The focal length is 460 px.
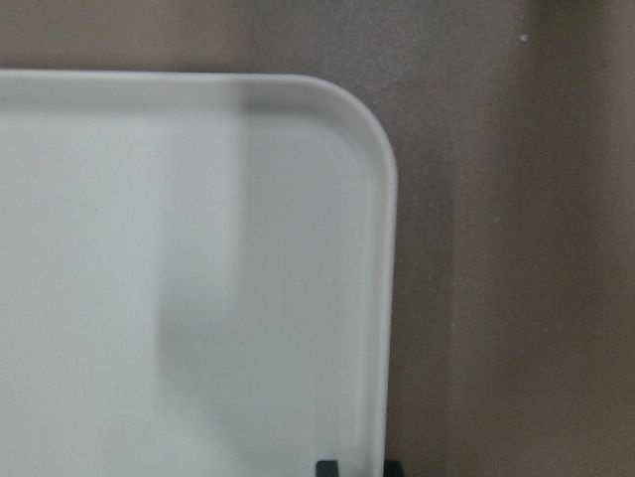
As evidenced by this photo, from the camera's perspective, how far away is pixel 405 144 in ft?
0.499

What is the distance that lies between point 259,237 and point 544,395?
0.106 metres

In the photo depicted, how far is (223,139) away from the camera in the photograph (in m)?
0.156

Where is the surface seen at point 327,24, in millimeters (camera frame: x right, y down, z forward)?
(3, -72, 155)

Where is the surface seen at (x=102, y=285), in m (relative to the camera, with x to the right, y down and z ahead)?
(-0.074, 0.017, 0.157)

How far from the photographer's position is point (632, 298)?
0.478 feet

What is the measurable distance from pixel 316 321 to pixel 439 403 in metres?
0.048

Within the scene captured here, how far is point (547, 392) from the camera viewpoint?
146 mm

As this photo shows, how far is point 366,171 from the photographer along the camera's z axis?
6.06 inches

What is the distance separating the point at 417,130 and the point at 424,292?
54mm

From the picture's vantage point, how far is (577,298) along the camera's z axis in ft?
0.482

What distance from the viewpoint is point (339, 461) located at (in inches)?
6.02

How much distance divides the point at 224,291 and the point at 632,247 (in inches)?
5.27

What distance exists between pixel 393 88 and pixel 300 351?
9.3cm

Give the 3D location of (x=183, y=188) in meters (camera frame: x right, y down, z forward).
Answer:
(-0.046, -0.017, 0.156)

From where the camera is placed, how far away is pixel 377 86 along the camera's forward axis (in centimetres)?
15.3

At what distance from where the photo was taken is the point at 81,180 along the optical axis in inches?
6.20

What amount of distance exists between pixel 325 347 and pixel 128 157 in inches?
3.68
